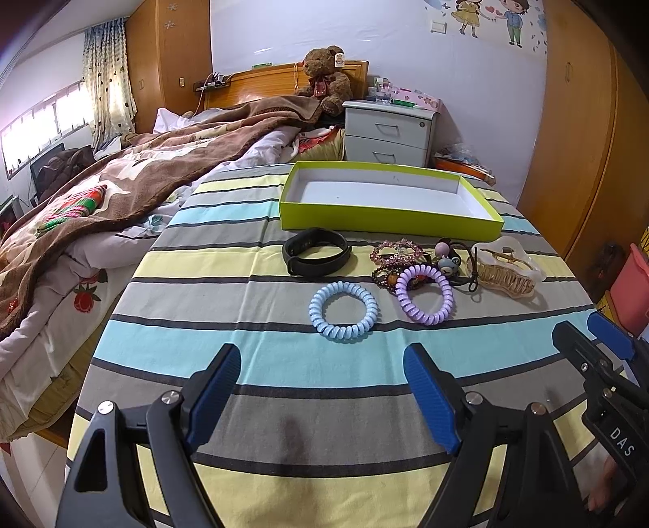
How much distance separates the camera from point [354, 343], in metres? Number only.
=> 0.173
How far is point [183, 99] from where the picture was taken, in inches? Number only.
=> 56.6
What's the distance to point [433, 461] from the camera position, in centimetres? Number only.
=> 10.8
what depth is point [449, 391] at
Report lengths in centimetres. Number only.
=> 7.5
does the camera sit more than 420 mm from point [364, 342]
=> no
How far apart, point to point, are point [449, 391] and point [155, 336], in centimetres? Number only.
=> 20.9
